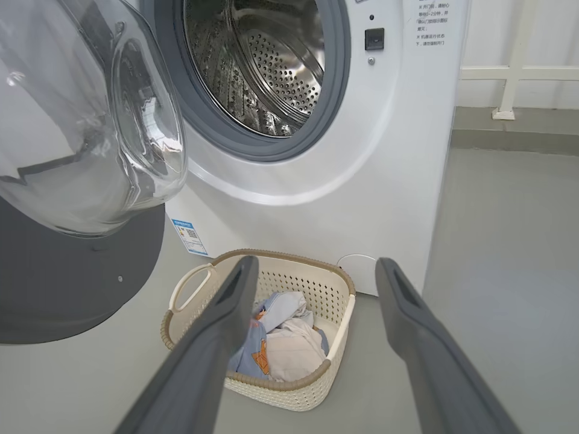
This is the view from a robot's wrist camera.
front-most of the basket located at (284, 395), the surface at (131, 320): the basket located at (284, 395)
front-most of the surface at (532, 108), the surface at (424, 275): the surface at (424, 275)
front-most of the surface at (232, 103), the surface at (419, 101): the surface at (419, 101)
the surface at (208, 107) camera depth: 20.8in
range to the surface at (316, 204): 18.9in
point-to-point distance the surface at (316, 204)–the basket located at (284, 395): 10.6in
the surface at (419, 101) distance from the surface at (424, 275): 10.8in
